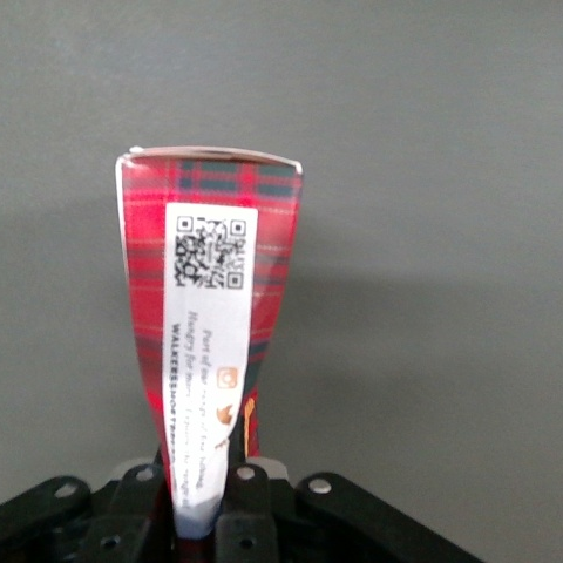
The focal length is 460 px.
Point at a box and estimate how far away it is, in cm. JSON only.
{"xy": [209, 271], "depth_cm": 9.6}
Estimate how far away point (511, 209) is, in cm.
25.6
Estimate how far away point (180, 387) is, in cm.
10.1
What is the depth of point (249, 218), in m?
0.095
